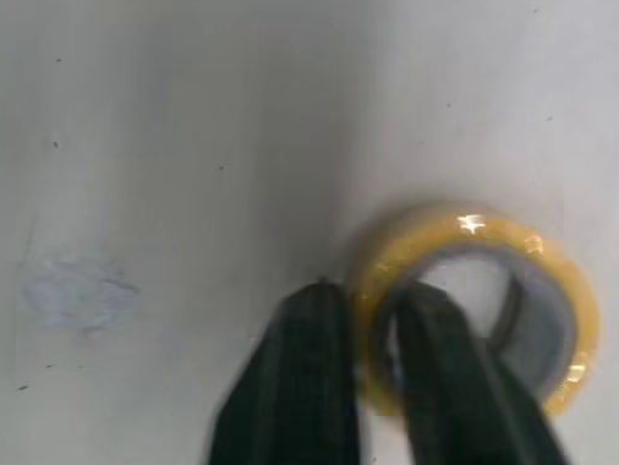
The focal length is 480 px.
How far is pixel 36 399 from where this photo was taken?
114 millimetres

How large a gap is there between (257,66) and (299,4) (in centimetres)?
1.4

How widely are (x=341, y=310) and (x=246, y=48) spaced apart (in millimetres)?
54

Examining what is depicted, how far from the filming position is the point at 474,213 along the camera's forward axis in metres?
0.09

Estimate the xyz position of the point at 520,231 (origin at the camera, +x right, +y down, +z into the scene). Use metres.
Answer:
(0.041, 0.000, 0.090)

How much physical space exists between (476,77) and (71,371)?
0.362ft

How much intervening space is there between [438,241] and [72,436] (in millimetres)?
97

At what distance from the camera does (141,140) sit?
0.10m

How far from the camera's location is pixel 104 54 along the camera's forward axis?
0.10 m

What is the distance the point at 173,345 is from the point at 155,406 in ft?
0.05

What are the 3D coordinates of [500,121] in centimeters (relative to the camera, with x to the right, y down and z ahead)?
(4.0, -2.3, 9.8)

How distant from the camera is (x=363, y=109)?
9.7 centimetres

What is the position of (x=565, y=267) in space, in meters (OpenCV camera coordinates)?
(0.051, 0.007, 0.093)

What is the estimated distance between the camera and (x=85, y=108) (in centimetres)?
9.8

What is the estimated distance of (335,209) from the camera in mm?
101

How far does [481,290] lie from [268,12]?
0.07 meters

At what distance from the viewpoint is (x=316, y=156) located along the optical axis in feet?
0.33

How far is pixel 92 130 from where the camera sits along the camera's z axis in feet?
0.32

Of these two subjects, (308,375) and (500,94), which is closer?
(308,375)

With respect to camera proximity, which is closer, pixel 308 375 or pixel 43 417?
pixel 308 375
